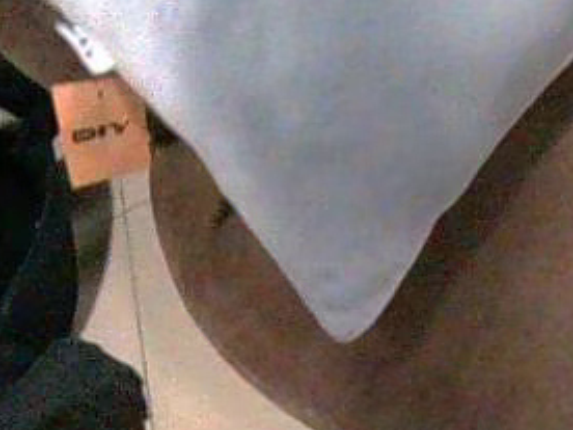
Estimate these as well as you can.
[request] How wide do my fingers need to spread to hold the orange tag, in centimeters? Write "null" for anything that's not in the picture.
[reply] To grasp the orange tag, the gripper must open about 4.4 cm.
